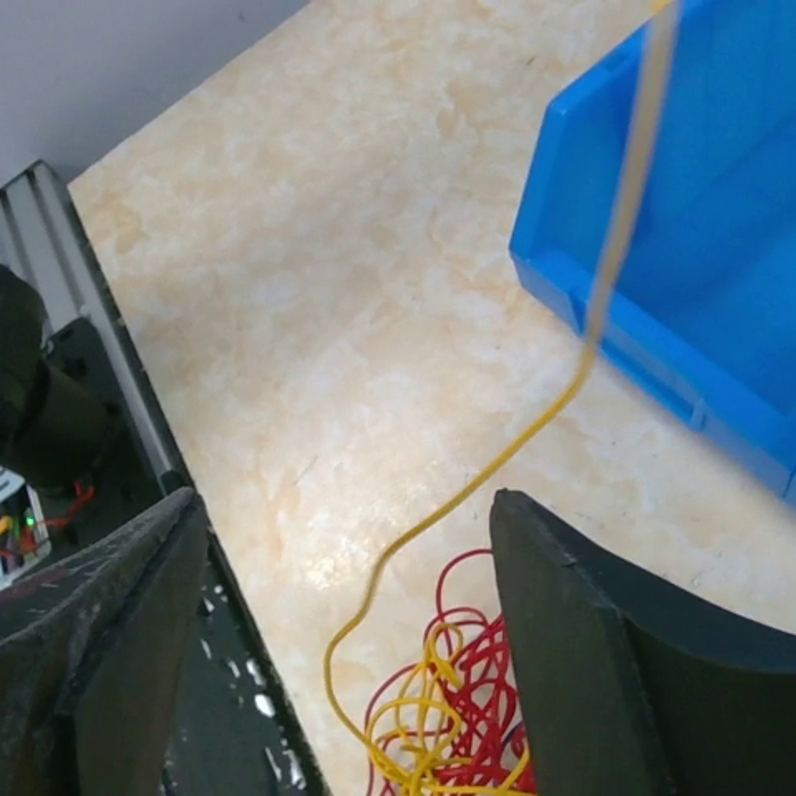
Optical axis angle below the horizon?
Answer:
57 deg
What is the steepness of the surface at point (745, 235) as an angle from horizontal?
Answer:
2 deg
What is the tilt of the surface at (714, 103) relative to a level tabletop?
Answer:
89 deg
